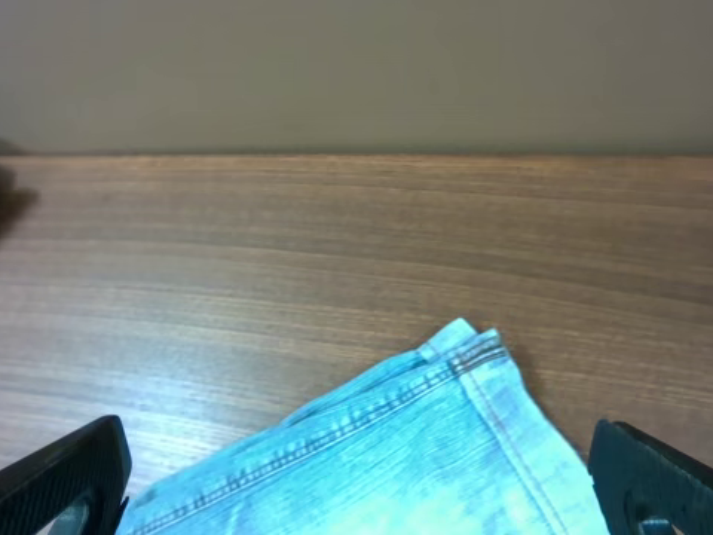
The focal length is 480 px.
Input: The point at (208,133) or the point at (153,464): which one is farther away from the camera?
Output: the point at (208,133)
Input: Depth comparison between the point at (153,170) and the point at (434,135): which is farther?
Output: the point at (153,170)
Input: Camera distance of the point at (327,404)? In cm, please.
Output: approximately 30.7 centimetres
Input: Find the depth of the point at (170,130). In cm, please.
Output: approximately 43.1 centimetres
Input: Estimate the camera's range to the point at (147,281). In cm, please.
Output: approximately 39.2 centimetres
Input: From the point at (327,404), how far is the point at (153,464)? In cm, please.
Output: approximately 12.1 centimetres
Input: How far do you reckon the point at (147,281) is from the point at (208,133)? In cm, please.
Output: approximately 13.9 centimetres
